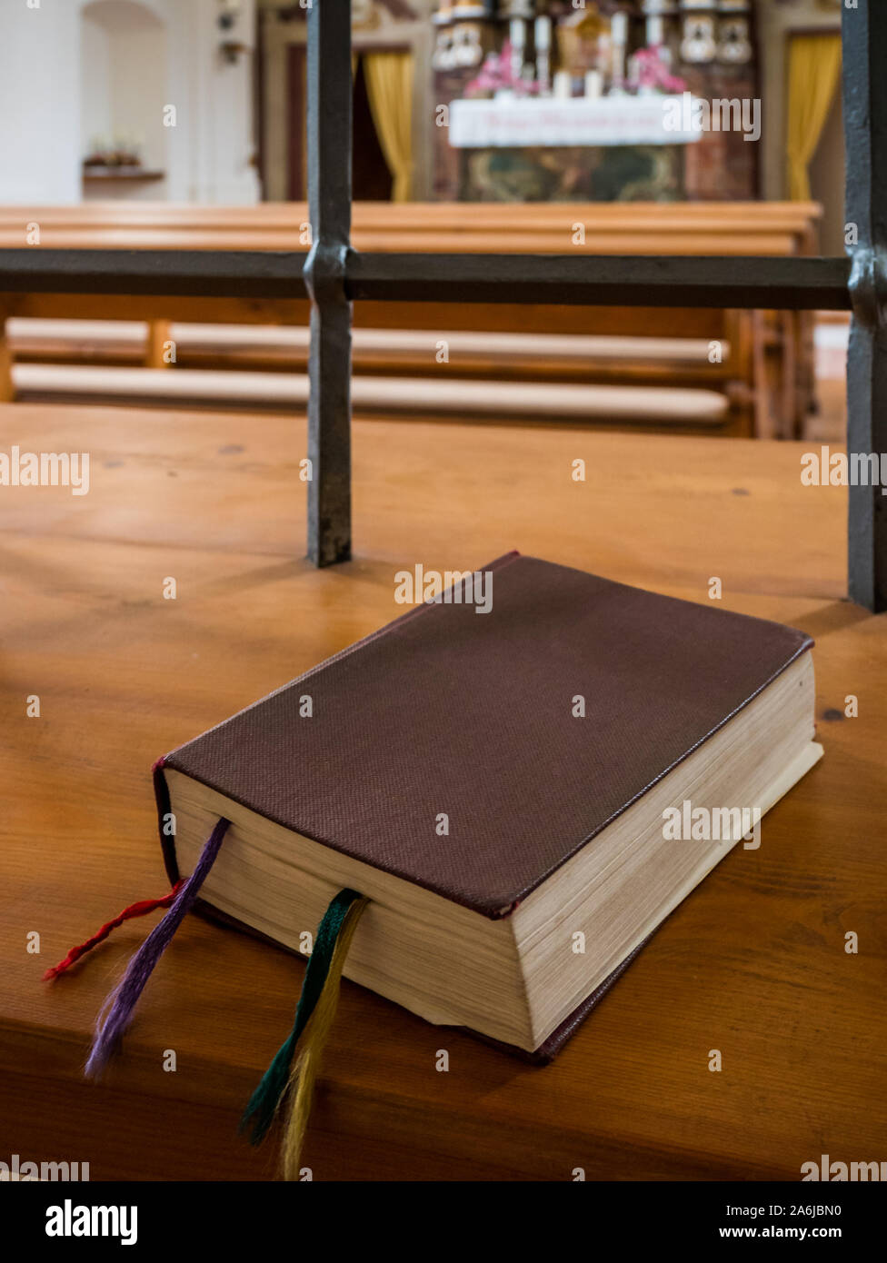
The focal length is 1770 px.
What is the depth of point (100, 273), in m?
0.789
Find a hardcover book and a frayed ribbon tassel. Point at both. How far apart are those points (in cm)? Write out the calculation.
Hardcover book: pixel (499, 790), depth ≈ 50.9 cm
Frayed ribbon tassel: pixel (306, 1035), depth ≈ 46.6 cm
Difference across the image ≈ 8.0 cm
Depth difference = 50.9 - 46.6 = 4.3 cm
Total distance = √(difference across the image² + depth difference²) = √(8.0² + 4.3²) = 9.1 cm
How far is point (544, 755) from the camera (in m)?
0.526
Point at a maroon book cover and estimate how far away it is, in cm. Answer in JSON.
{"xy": [491, 730], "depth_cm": 54.0}
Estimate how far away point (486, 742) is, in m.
0.533
